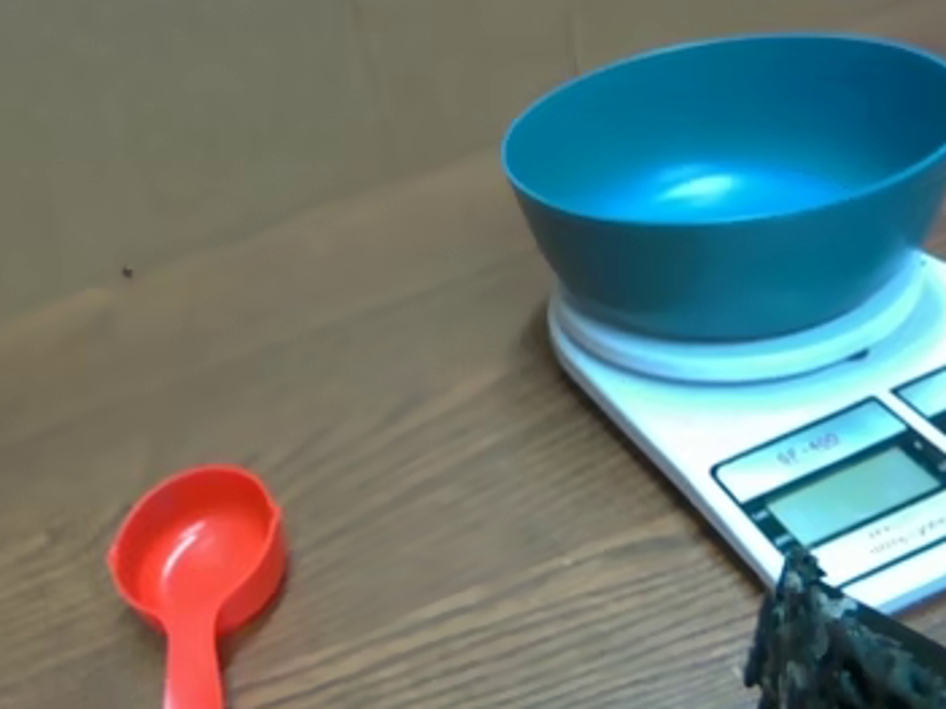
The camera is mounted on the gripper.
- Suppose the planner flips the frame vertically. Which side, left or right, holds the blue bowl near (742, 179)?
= right
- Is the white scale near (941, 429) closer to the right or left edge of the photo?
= right
